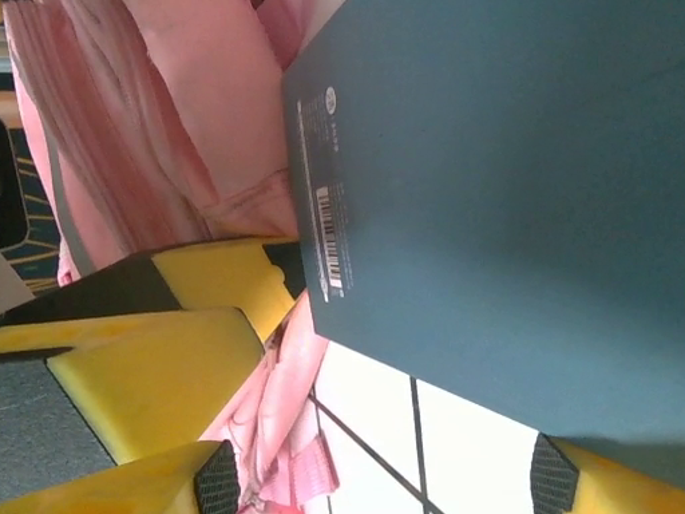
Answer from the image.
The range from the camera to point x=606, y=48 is 6 cm.
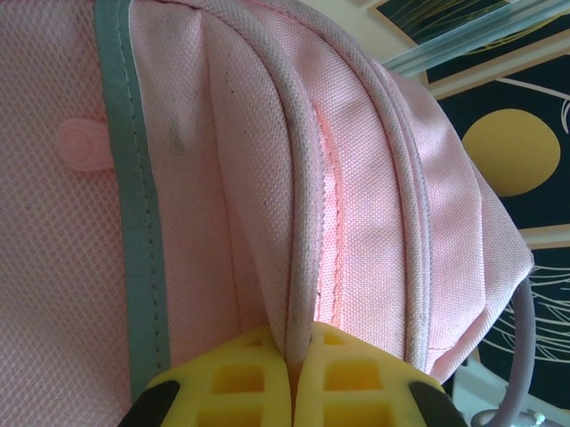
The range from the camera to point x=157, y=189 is 9 cm.
